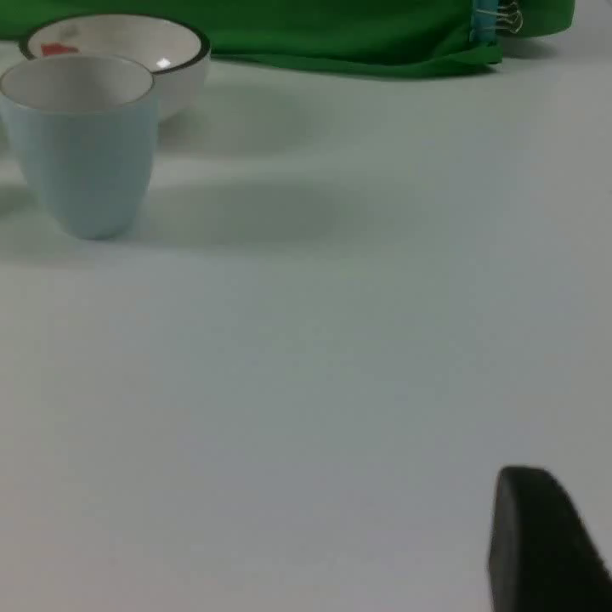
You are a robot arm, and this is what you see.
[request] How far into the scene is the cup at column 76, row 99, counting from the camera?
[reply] 40.2 cm from the camera.
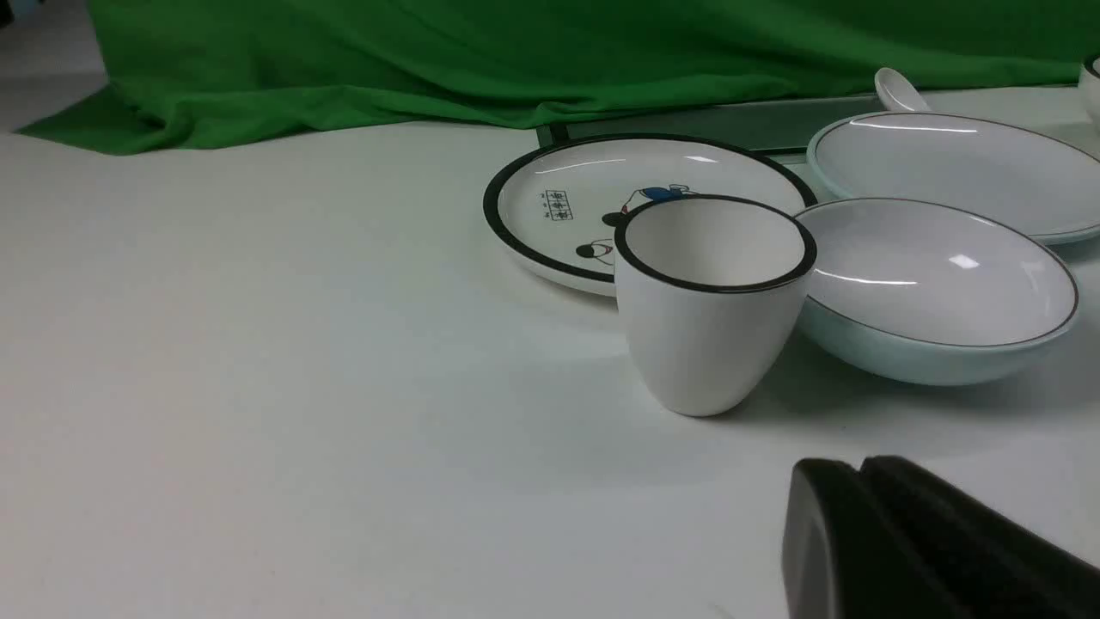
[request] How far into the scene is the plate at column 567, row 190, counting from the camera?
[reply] 47.3 cm from the camera.
